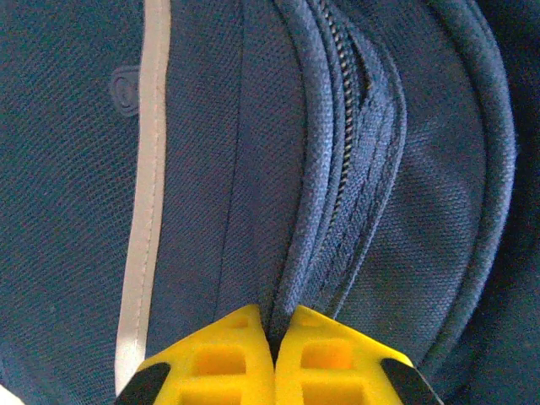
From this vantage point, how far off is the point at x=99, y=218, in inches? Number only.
4.5
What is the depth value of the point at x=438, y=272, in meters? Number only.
0.098
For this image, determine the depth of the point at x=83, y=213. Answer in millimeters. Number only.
116
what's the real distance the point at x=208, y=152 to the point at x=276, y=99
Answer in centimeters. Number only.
2.9
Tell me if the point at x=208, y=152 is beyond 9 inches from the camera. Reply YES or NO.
NO
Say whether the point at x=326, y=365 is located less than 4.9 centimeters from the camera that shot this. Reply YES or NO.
NO
